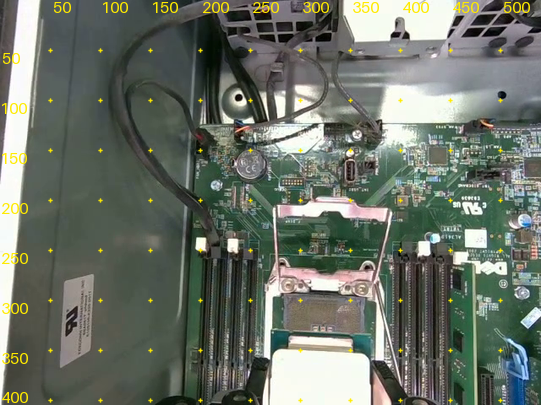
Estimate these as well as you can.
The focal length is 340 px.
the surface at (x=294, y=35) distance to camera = 22.3 cm.
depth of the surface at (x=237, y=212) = 22.1 cm.
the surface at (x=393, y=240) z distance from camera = 21.9 cm.
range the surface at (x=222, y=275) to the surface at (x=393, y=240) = 11.5 cm.
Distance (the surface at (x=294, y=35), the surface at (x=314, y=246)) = 14.2 cm.
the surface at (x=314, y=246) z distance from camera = 22.0 cm.
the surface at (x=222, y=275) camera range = 22.0 cm.
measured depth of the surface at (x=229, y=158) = 22.2 cm.
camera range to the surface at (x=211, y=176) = 22.2 cm.
